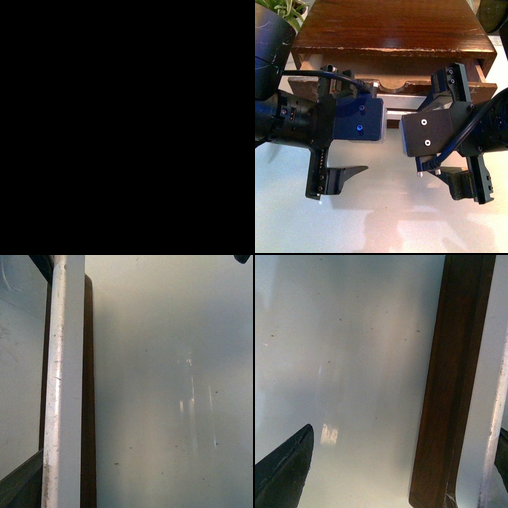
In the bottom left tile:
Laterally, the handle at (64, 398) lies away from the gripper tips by 3.4 centimetres left.
